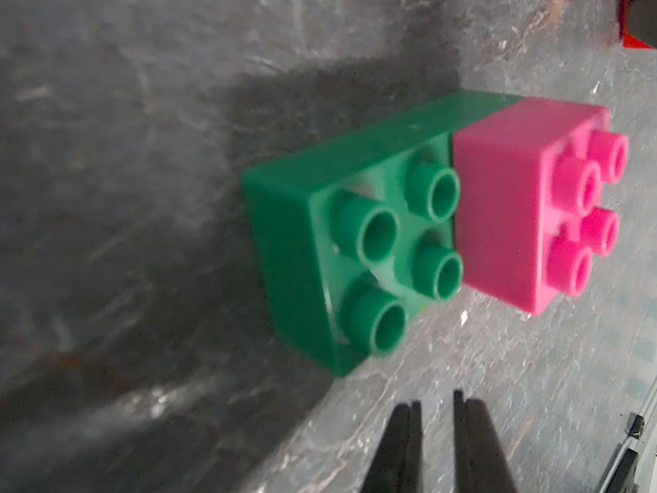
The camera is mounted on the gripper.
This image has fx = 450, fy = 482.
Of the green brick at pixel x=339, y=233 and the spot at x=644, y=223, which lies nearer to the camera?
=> Should be the green brick at pixel x=339, y=233.
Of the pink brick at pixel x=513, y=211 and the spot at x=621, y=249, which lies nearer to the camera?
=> Should be the pink brick at pixel x=513, y=211.
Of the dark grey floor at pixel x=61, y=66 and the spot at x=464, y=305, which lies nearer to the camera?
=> Should be the dark grey floor at pixel x=61, y=66.
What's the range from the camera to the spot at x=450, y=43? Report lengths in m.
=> 0.100 metres or so.
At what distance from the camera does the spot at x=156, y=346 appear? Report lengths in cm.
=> 7.8 centimetres from the camera.
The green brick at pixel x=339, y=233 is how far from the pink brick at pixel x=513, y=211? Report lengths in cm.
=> Just about 3.2 centimetres.
